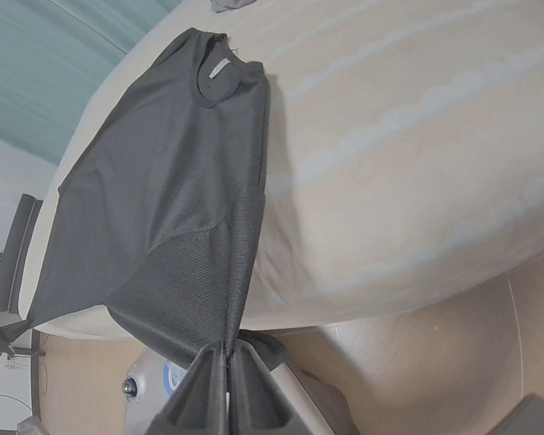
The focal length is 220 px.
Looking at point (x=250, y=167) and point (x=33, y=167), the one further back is point (x=33, y=167).
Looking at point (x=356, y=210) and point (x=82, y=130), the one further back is point (x=82, y=130).
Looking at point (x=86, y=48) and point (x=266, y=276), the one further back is point (x=86, y=48).
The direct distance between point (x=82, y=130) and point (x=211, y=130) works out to 952mm.
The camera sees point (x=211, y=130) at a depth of 191mm.
